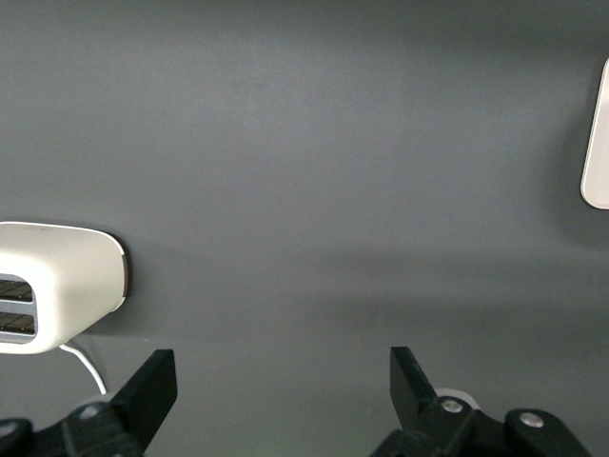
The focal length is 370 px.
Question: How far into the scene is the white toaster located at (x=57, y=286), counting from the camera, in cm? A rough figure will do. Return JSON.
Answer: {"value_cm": 44}

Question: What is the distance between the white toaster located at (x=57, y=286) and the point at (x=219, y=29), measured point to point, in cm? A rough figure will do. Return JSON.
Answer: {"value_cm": 40}

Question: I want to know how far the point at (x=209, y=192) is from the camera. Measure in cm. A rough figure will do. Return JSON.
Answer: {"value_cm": 56}

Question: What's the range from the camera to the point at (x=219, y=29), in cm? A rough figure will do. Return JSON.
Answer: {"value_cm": 51}

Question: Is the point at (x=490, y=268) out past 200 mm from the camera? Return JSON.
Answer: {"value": true}

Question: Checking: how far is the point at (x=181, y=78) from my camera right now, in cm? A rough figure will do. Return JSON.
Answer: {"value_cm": 53}

